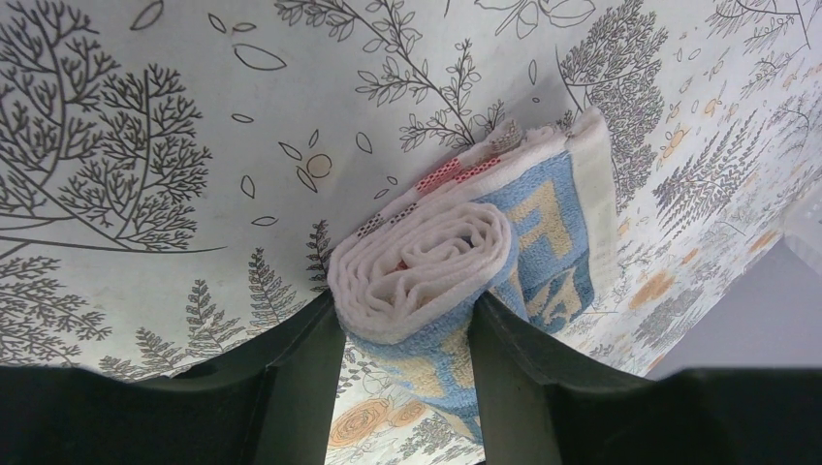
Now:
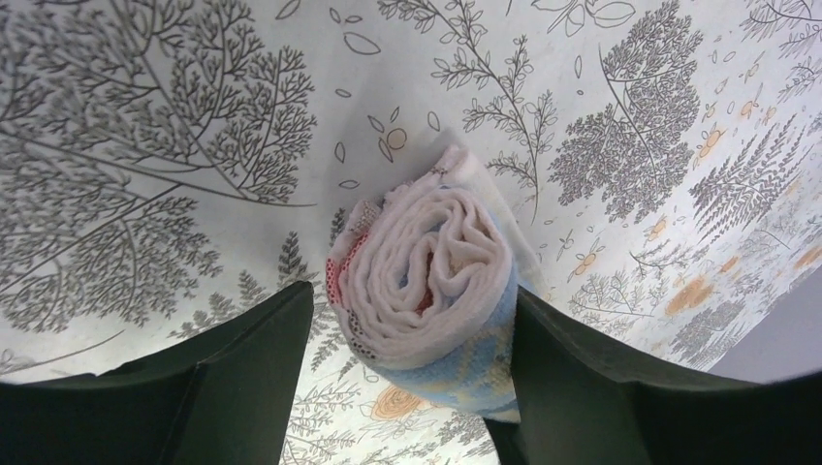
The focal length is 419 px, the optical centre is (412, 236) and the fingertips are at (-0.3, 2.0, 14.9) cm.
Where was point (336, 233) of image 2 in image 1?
[257, 275]
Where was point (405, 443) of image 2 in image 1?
[365, 463]
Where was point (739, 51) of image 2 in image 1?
[704, 48]
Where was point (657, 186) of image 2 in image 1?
[621, 190]
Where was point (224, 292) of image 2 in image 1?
[118, 354]
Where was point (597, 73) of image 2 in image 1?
[554, 77]
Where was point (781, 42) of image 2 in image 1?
[746, 37]
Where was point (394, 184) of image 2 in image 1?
[322, 217]
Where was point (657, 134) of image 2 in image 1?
[620, 138]
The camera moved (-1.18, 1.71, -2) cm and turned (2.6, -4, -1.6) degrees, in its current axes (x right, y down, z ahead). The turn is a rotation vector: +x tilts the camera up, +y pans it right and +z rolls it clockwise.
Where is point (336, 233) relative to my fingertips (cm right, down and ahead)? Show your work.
In image 1: (257, 275)
Lens distortion: small
Without the rotation = (257, 275) rotated by (-2.6, 4, 1.6) degrees = (288, 289)
Disparity in y = 289 - 233 = 56 px
Pixels from centre = 289 - 236 = 53 px
Depth = (focal length * move down - pixels from centre * move ahead) / disparity = (419 * 1.71 - 53 * (-2)) / 56 = (716.49 - (-106)) / 56 = 822.49 / 56 = 14.7 cm
Right of the camera = (x - centre x) * depth / focal length = (336 - 412) * 14.7 / 419 = -2.7 cm
Down from the camera = (y - centre y) * depth / focal length = (233 - 236) * 14.7 / 419 = -0.1 cm
From the fingertips = (right, down, depth) - fingertips = (-2.7, -0.1, 14.7) - (-0.3, 2.0, 14.9) = (-2.4, -2.1, -0.2) cm
Would the fingertips close on that exact spot? maybe
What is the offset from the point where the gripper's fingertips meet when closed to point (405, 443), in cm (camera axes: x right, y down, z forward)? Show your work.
In image 1: (365, 463)
Lens distortion: small
Without the rotation = (365, 463) rotated by (-2.6, 4, 1.6) degrees = (387, 486)
Disparity in y = 486 - 443 = 43 px
Pixels from centre = 486 - 236 = 250 px
Depth = (focal length * move down - pixels from centre * move ahead) / disparity = (419 * 1.71 - 250 * (-2)) / 43 = (716.49 - (-500)) / 43 = 1216.49 / 43 = 28.3 cm
Right of the camera: about -0.5 cm
Down from the camera: about 14.2 cm
From the fingertips = (right, down, depth) - fingertips = (-0.5, 14.2, 28.3) - (-0.3, 2.0, 14.9) = (-0.2, 12.2, 13.4) cm
Would the fingertips close on that exact spot? no
